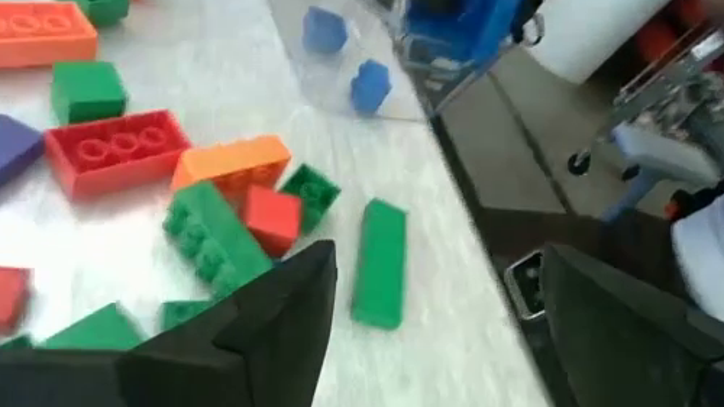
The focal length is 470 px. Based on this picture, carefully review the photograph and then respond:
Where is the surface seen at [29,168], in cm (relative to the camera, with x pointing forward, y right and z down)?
(25.1, -17.3, -1.8)

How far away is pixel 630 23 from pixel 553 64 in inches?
17.77

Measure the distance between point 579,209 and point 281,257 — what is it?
1951mm

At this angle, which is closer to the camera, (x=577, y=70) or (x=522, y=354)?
(x=522, y=354)

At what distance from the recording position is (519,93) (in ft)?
7.815

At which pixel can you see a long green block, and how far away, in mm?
[381,264], 309 mm

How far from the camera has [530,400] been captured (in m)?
0.321

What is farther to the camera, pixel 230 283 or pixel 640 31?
pixel 640 31

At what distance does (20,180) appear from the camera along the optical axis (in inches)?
9.66

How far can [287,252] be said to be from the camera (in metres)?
0.295

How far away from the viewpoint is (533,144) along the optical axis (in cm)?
216.3

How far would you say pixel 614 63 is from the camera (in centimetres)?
294.5

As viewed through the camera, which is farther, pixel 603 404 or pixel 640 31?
pixel 640 31

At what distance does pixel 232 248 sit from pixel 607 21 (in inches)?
110.11

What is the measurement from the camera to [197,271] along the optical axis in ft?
0.839

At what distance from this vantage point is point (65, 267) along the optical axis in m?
0.233

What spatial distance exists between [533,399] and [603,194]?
2094mm

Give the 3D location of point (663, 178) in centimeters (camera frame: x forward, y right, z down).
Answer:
(85.6, 57.5, -4.6)
